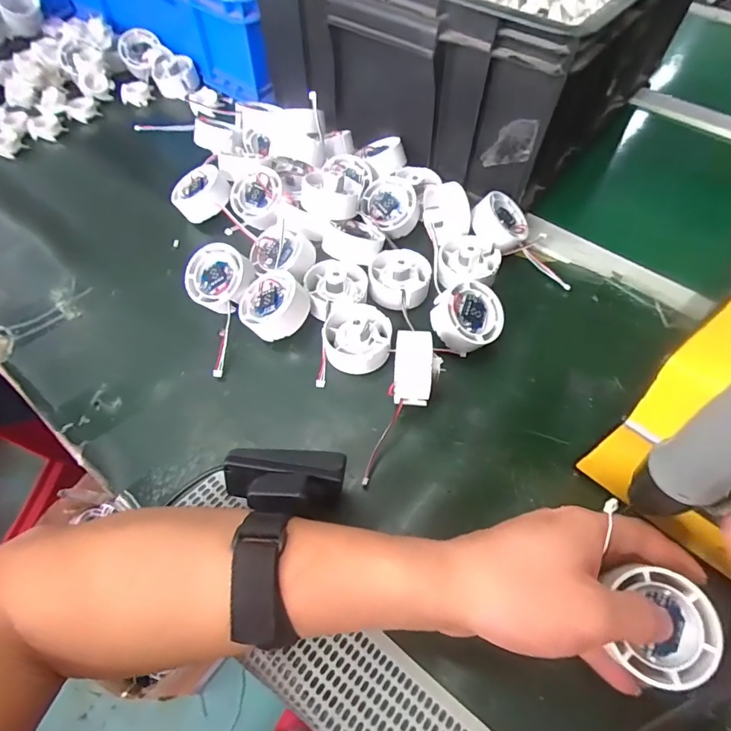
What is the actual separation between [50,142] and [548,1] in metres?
0.593

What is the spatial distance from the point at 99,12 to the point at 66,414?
0.615m

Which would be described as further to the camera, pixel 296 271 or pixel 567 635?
pixel 296 271

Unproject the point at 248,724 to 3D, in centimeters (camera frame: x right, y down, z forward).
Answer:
(-20.6, 63.5, 79.5)

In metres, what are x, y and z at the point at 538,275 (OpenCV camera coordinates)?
(0.161, -0.083, 0.417)

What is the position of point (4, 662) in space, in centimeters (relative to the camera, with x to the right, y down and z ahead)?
(-16.7, 13.7, 20.8)

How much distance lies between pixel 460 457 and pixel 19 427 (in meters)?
0.898

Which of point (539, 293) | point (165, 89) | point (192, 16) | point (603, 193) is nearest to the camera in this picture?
point (539, 293)

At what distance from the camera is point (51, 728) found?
858 millimetres

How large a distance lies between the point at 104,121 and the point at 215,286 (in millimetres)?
376

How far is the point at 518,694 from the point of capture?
253 mm

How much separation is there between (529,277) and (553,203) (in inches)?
15.23

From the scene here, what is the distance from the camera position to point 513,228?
42.7cm

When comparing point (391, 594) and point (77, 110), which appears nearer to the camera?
point (391, 594)

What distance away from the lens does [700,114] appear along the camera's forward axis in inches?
23.34

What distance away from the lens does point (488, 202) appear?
1.364 feet

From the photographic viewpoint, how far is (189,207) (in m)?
0.445

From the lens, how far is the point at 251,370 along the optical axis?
0.363m

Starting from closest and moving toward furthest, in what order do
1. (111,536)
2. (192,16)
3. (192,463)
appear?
(111,536) < (192,463) < (192,16)

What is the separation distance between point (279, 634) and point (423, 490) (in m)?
0.127

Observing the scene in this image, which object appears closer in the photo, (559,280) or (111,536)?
(111,536)

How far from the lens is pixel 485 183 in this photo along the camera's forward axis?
1.462ft

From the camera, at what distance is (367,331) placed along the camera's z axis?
355 millimetres
